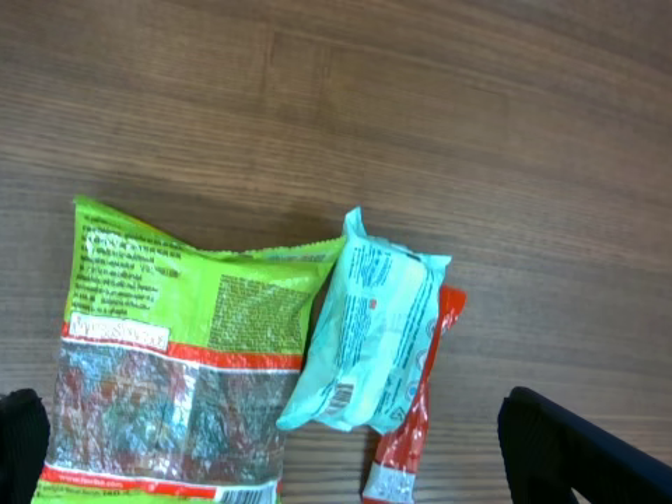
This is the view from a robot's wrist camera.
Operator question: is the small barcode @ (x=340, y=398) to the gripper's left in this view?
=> No
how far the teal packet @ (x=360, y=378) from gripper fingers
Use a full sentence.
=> The teal packet lies roughly 16.3 cm from the fingertips.
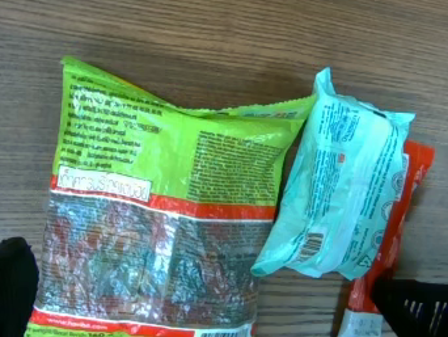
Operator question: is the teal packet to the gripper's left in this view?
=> No
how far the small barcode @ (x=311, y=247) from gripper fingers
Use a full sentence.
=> The small barcode @ (x=311, y=247) lies roughly 16.1 cm from the fingertips.
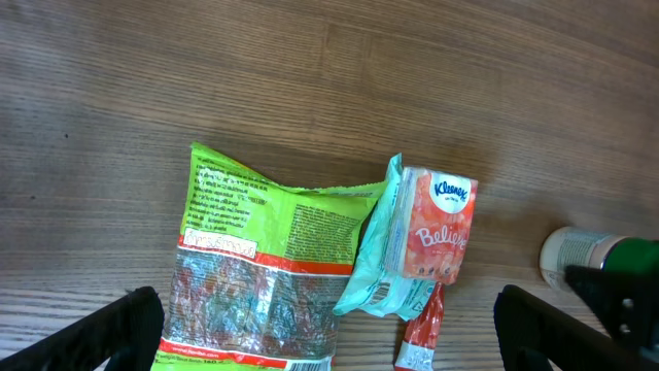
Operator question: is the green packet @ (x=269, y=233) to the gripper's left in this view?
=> Yes
